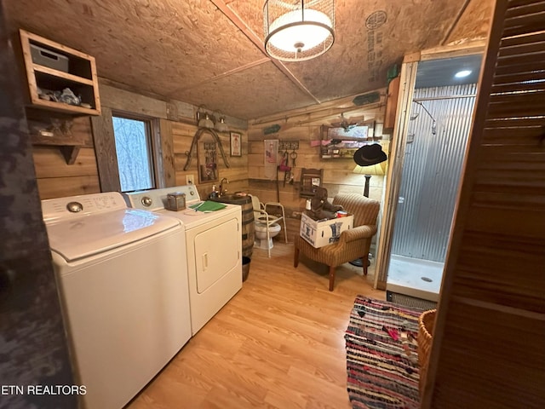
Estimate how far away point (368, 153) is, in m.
2.38
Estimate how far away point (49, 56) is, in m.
1.16
